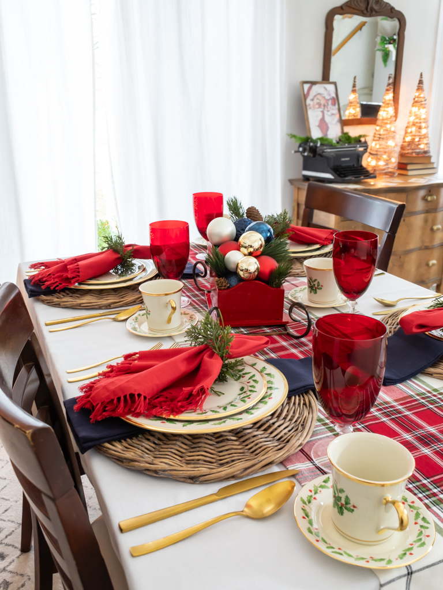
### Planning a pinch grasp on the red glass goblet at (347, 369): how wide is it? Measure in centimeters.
9.4

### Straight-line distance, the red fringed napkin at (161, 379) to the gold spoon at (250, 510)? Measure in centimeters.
24.9

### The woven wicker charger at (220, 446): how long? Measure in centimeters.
29.4

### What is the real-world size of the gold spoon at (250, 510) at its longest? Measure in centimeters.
21.9

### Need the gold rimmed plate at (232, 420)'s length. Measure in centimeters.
22.5

